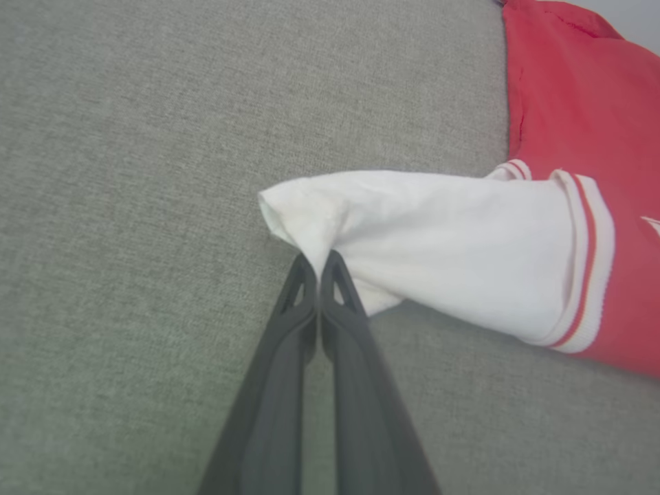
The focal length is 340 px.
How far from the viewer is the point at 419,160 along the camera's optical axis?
166 millimetres

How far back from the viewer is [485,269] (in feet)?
0.40

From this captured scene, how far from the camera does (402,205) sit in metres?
0.11

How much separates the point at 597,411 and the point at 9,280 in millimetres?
231

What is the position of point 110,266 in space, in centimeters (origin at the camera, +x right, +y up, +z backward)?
(-7.6, -0.6, -11.6)

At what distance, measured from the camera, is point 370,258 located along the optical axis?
111mm

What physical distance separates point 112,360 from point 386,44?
221mm

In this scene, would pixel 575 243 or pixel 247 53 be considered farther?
pixel 247 53

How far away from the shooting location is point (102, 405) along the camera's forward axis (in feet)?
0.34

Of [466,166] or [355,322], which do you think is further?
[466,166]

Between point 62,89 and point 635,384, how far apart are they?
0.940ft

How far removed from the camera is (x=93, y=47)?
0.15m

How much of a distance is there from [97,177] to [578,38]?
38.3 centimetres

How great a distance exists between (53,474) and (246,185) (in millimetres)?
111

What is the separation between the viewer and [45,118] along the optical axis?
13.1cm

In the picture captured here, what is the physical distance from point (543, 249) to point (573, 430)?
78 millimetres

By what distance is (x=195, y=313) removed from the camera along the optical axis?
11.7 centimetres

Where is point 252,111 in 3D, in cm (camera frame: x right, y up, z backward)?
(-3.6, 6.3, -15.4)

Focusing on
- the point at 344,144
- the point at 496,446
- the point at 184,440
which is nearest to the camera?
the point at 184,440

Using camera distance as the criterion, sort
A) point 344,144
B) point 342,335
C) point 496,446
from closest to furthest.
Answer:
point 342,335 → point 496,446 → point 344,144

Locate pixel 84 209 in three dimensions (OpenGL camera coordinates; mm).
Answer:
(-89, 14, -121)

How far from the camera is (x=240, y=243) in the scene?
0.422 feet

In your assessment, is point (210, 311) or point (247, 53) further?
point (247, 53)
